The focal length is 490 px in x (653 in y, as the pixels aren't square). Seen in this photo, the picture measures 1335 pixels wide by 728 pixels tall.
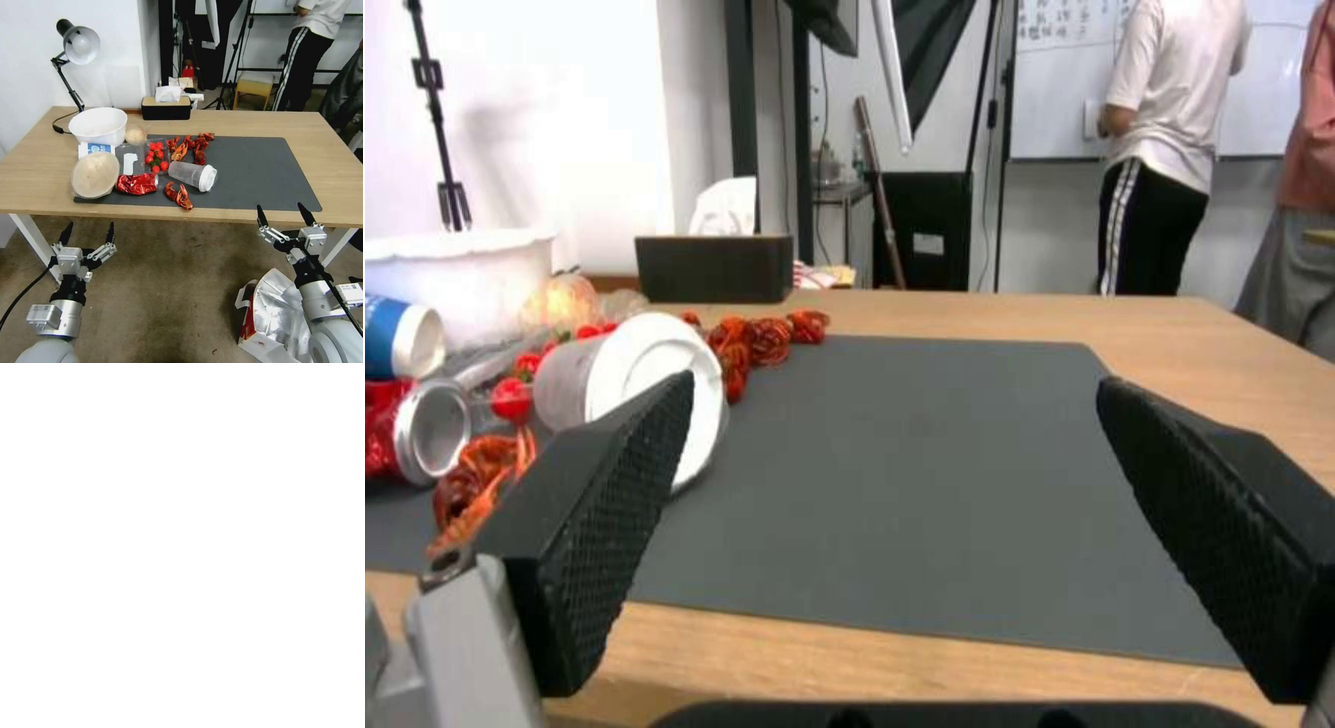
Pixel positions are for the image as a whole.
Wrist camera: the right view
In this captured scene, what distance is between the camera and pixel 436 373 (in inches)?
19.15

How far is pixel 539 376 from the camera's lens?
1.160ft

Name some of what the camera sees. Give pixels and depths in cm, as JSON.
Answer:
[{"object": "dark grey mat", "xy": [911, 476], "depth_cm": 33.5}]

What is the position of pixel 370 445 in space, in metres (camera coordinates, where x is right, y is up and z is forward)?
(-0.300, -0.038, 0.302)

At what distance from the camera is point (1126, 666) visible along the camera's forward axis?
0.683 ft

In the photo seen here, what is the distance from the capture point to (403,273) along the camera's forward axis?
19.54 inches

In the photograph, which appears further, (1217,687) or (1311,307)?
(1311,307)

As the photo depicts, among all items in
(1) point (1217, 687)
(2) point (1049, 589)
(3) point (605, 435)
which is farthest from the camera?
(2) point (1049, 589)

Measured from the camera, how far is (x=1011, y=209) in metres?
2.754

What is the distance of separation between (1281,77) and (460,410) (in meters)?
2.994

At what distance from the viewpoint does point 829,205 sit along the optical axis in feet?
5.946

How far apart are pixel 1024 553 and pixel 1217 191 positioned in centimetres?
292.5

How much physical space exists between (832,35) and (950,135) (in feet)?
4.915

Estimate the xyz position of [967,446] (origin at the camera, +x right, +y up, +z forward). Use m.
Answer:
(0.086, -0.047, 0.369)

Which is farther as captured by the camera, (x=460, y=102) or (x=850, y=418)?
(x=460, y=102)

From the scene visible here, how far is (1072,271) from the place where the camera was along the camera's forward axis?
2792 millimetres

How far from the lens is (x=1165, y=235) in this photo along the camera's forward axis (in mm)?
1818

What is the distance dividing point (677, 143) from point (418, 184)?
1.617 ft
